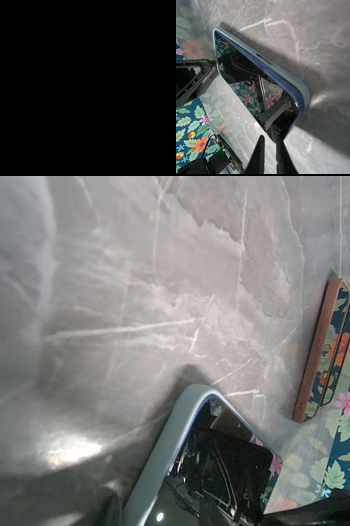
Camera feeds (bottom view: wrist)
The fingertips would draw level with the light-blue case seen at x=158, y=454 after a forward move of 14 mm.
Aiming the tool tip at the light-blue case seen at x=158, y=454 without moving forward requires 0 mm to the left and 15 mm up.
